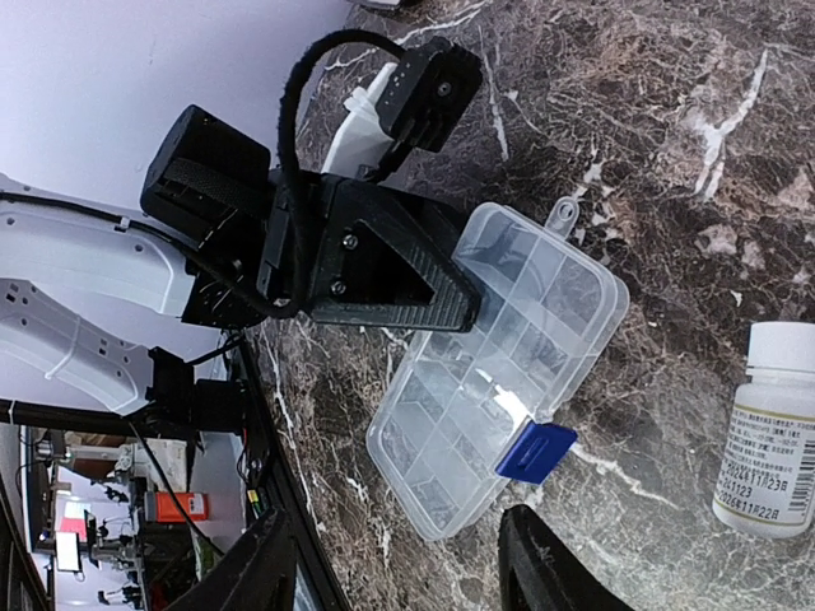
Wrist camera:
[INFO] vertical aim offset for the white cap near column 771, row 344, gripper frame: 40 mm up.
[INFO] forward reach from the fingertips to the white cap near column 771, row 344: 14 mm.
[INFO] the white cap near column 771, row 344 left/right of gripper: Right.
